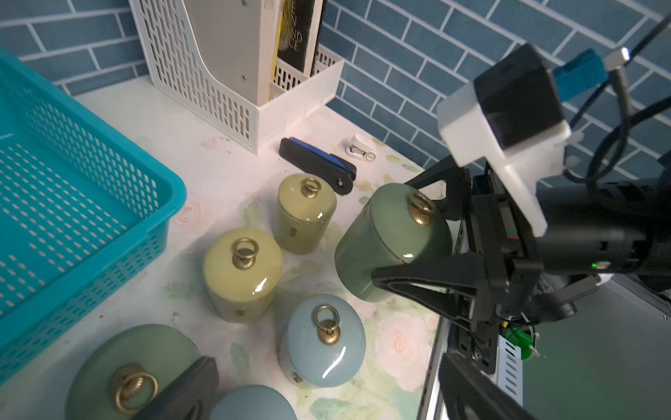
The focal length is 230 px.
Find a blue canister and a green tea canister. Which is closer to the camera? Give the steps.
Blue canister: pixel (323, 345), depth ≈ 21.5 cm
Green tea canister: pixel (392, 239), depth ≈ 18.0 cm
Depths: 18.0 < 21.5
Closer: green tea canister
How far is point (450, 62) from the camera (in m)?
0.483
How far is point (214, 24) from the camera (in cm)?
33.6
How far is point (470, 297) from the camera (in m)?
0.152
